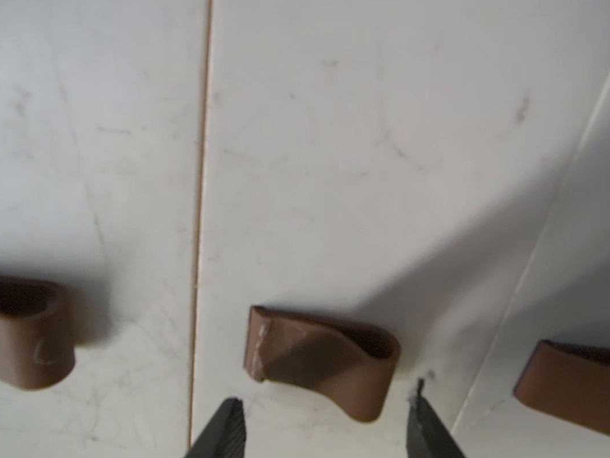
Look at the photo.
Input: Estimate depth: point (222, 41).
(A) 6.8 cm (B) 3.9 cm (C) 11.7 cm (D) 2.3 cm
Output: (A) 6.8 cm
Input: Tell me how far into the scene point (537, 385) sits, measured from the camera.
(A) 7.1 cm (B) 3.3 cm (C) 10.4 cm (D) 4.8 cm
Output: (C) 10.4 cm
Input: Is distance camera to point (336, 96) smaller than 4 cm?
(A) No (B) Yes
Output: (A) No
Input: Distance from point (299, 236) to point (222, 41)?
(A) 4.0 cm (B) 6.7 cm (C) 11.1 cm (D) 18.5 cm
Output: (A) 4.0 cm
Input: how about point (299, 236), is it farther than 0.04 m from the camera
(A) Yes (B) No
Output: (A) Yes
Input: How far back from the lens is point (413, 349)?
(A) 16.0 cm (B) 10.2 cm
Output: (B) 10.2 cm
